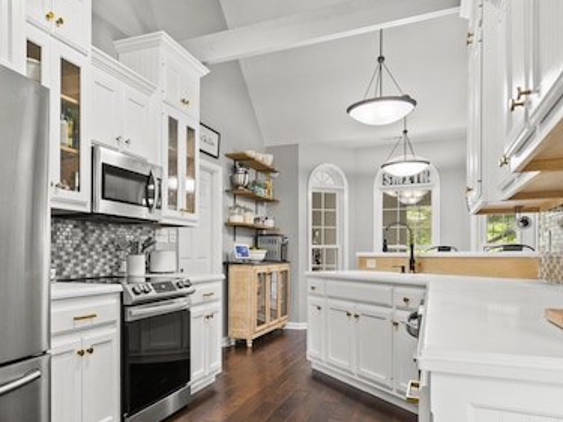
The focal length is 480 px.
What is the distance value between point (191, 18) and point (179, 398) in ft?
12.8

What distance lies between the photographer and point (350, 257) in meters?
7.74

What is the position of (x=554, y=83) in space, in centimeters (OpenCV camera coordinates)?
(56, -26, 114)

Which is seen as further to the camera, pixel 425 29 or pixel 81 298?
pixel 425 29

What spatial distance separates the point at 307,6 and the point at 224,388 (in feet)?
14.3

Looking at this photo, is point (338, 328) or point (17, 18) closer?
point (17, 18)

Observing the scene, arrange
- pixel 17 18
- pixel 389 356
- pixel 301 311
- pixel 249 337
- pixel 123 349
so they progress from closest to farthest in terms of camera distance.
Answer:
1. pixel 17 18
2. pixel 123 349
3. pixel 389 356
4. pixel 249 337
5. pixel 301 311

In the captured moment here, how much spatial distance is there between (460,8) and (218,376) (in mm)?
3490

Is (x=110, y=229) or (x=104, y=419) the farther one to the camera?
(x=110, y=229)

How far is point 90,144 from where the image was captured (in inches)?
111

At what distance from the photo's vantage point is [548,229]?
3165 mm

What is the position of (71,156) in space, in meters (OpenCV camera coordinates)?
(-1.22, -0.32, 2.66)

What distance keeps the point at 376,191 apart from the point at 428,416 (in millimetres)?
6886

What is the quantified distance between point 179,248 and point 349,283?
1.78 m

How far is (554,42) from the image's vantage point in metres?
1.15

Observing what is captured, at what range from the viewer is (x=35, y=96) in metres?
1.75

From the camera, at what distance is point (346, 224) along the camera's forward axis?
25.4 ft

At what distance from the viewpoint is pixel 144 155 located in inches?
136

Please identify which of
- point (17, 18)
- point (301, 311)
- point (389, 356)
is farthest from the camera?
point (301, 311)

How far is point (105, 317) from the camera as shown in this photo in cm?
241

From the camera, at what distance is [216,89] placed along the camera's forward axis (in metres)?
5.86

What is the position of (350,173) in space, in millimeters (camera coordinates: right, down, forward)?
(1041, -566, 7908)

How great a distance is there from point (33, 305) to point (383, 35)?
543 centimetres
